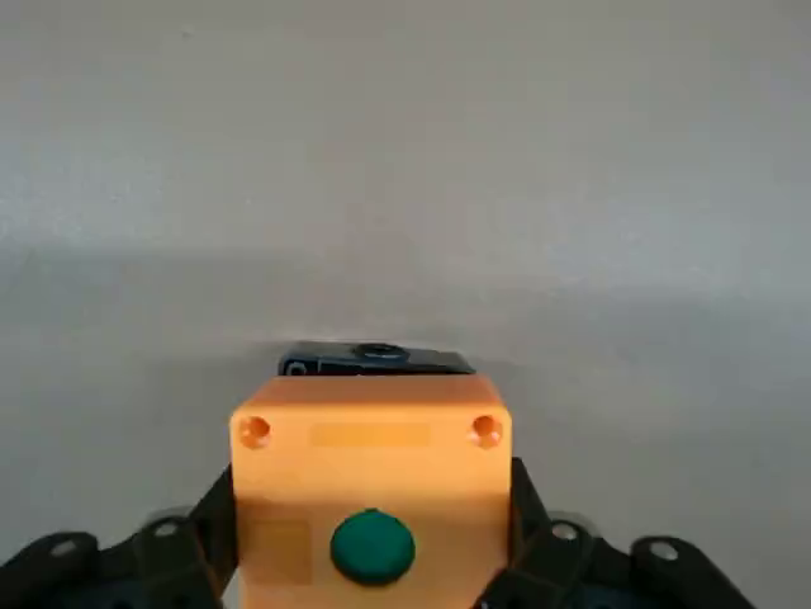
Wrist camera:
Input: Distance of the green button from the lens?
Output: about 12.5 cm
Input: What's the actual width across the green button?
Output: about 2.1 cm
